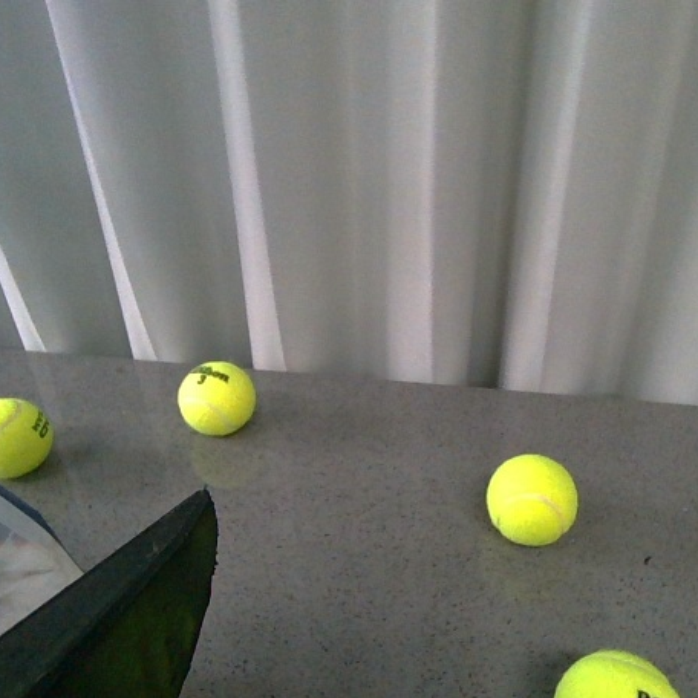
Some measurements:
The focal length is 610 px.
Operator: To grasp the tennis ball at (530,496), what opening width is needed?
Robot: Approximately 6.7 cm.
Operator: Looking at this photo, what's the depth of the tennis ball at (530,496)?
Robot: Around 44.3 cm.
